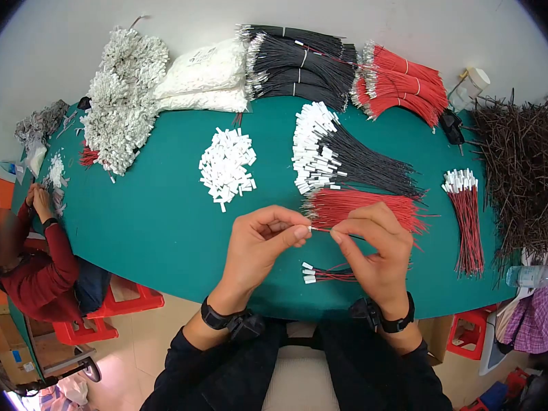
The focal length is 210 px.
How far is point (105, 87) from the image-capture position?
30.6cm

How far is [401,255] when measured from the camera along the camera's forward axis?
0.592 feet

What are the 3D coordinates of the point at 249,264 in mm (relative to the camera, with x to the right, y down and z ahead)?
(-29, 67, 235)

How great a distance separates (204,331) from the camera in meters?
0.272

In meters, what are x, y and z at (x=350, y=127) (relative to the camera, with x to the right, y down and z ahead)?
(0.166, -0.168, 0.412)

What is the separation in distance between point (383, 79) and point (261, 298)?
50.4 cm

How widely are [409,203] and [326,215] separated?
18.6 cm

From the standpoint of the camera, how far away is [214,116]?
44.1cm

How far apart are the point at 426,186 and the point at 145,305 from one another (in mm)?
1373

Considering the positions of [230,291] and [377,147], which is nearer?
[230,291]

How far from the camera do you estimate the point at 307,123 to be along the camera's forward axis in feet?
1.297

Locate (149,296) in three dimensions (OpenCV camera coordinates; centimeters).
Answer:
(-74.7, 54.7, 102.0)

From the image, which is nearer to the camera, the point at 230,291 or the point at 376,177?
the point at 230,291

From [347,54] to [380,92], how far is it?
12.1 cm

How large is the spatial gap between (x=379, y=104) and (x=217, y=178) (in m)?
0.390

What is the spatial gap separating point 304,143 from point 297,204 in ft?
0.389

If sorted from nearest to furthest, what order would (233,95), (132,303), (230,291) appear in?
1. (230,291)
2. (233,95)
3. (132,303)

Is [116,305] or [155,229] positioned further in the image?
[116,305]

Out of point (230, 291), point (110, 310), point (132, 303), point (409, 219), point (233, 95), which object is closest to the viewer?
point (230, 291)

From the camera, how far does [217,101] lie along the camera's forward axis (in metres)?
0.409

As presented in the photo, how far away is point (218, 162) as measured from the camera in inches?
16.31

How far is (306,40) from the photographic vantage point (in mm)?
357

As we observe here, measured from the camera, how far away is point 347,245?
0.218m
